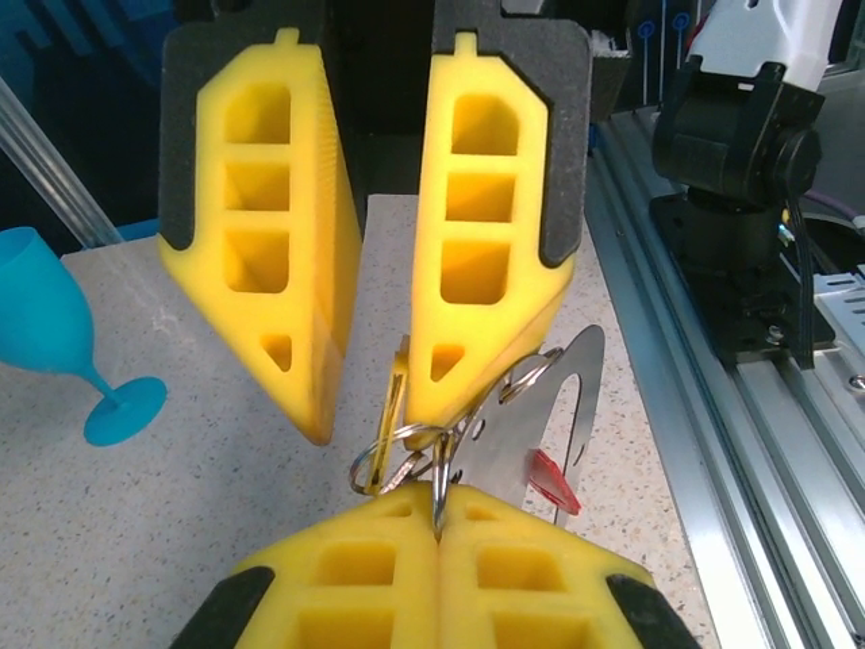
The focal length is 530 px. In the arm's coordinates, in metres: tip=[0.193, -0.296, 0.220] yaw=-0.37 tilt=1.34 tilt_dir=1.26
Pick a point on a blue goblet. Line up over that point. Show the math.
Blue goblet: pixel (46, 318)
Going straight down, the gripper lands at: (439, 517)
Gap right in the image ≈ -0.303 m
Gap up in the image ≈ 0.227 m
Image right, in the arm's axes = (cos(yaw), sin(yaw)) = (cos(-0.37), sin(-0.37)) = (0.932, -0.362)
Image up, in the arm's axes = (-sin(yaw), cos(yaw)) = (0.362, 0.932)
Move = gap right * image right + gap up * image up = -0.303 * (0.932, -0.362) + 0.227 * (0.362, 0.932) = (-0.200, 0.321) m
Goal = tip + move = (0.193, -0.296) + (-0.200, 0.321) = (-0.007, 0.025) m
Distance to move = sqrt((-0.200)^2 + 0.321^2) = 0.378 m
Lined up before moving (within 0.02 m)? 0.378 >= 0.02, so no
